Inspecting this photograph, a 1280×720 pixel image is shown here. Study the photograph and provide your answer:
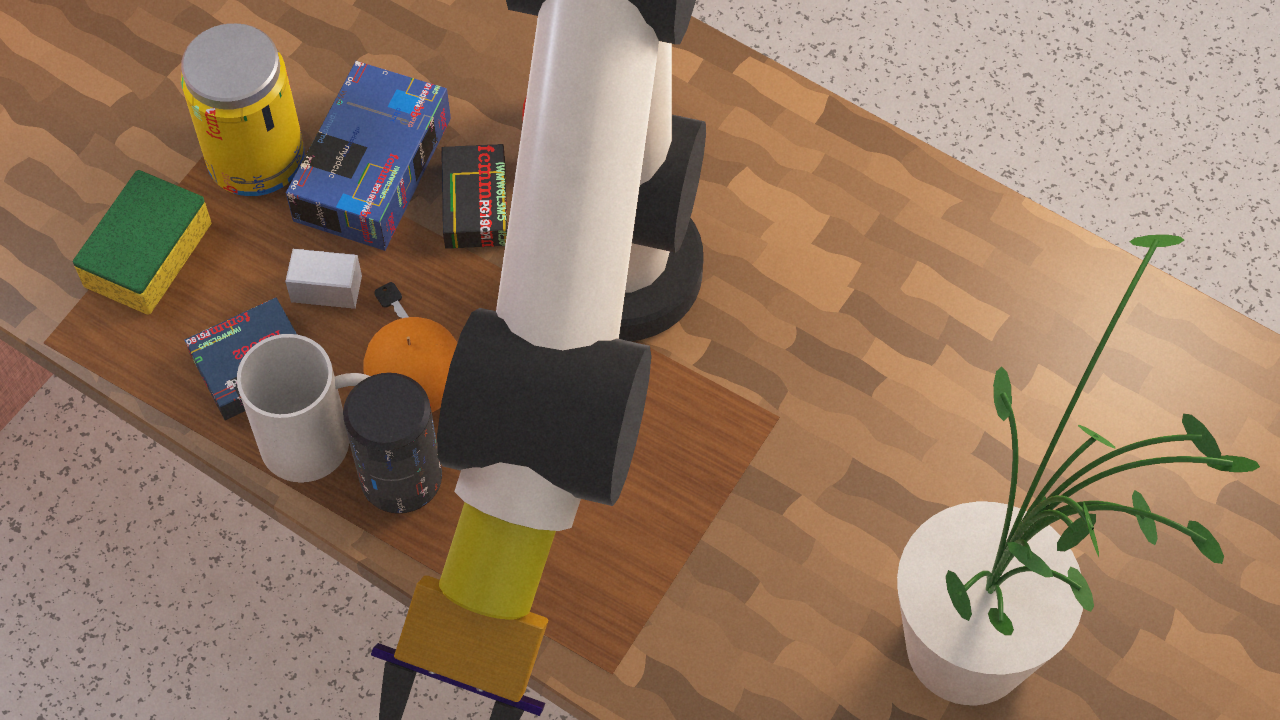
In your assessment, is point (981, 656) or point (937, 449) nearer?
point (981, 656)

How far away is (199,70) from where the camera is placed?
1749 millimetres

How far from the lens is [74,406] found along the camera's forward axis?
2.524 m

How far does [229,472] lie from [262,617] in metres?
0.697

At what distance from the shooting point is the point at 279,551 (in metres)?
2.436

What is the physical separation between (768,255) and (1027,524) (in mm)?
473

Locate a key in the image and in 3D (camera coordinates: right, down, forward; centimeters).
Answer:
(391,298), at (-20.9, -5.2, 180.8)

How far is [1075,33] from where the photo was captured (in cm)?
278.9

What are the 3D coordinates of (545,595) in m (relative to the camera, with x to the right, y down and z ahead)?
(-0.074, 0.184, 1.683)

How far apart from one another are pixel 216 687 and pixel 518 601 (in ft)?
3.475

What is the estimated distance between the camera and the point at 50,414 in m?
2.519

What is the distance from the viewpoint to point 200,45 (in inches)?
69.34

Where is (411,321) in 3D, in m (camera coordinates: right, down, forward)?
(-0.183, -0.031, 1.723)

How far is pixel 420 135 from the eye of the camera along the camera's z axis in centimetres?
183.5

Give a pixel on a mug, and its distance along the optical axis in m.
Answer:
(292,388), 1.735 m

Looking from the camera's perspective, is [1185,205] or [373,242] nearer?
[373,242]

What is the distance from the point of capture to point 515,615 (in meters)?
1.395

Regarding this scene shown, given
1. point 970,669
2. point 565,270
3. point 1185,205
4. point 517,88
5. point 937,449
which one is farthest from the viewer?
point 1185,205

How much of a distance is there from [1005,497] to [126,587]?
3.671 ft
